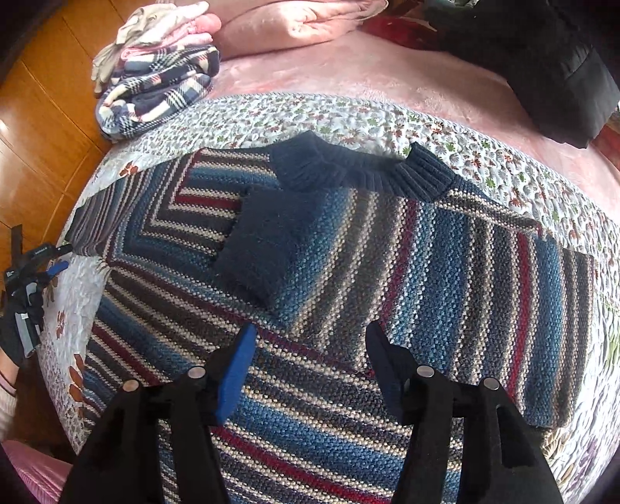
I'd like to know which is nearer the camera: point (365, 430) or point (140, 194).

point (365, 430)

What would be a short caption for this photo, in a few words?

Robot gripper over a striped sweater

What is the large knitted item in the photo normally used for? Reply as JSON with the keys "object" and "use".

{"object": "sweater", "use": "worn on the upper body to keep warm"}

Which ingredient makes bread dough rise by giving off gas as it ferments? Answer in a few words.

Yeast

Let me know the depth of point (499, 297). Use cm. Just the number.

13.4

I want to know how far the collar at (360, 166) is from point (268, 448). Use cm. Just the number.

25.4

Need to know if the collar at (360, 166) is further from the camera than point (441, 309).

yep

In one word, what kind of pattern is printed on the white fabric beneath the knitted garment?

Floral

